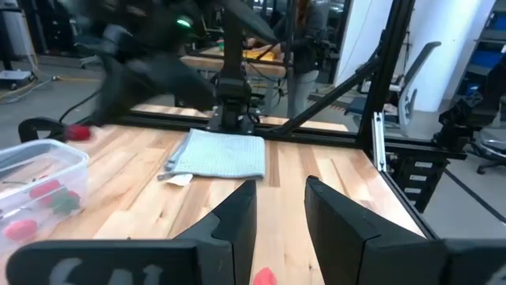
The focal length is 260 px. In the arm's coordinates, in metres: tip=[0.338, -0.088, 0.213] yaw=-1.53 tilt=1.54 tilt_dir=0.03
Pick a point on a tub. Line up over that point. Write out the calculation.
Tub: at (39, 186)
Going straight down, the gripper lands: below the picture
Gap right in the picture ≈ -0.266 m
Gap up in the picture ≈ 0.183 m
Picture right, in the arm's axes = (cos(yaw), sin(yaw)) = (cos(-1.53), sin(-1.53)) = (0.041, -0.999)
Picture up, in the arm's axes = (-sin(yaw), cos(yaw)) = (0.999, 0.041)
Move = gap right × picture right + gap up × picture up = -0.266 × (0.041, -0.999) + 0.183 × (0.999, 0.041) = (0.172, 0.273) m
New position = tip + move = (0.338, -0.088) + (0.172, 0.273) = (0.510, 0.185) m
Length of the move = √(0.172² + 0.273²) = 0.323 m
Already lined up (within 0.02 m)? 0.323 ≥ 0.02, so no
